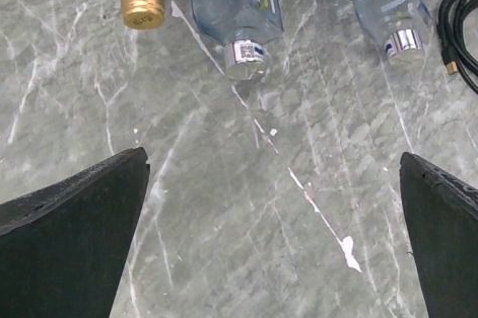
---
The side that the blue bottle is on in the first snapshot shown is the right.
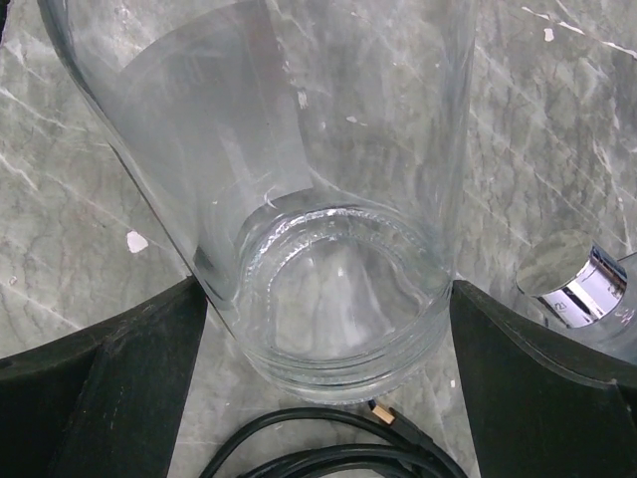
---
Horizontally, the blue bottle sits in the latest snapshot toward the right.
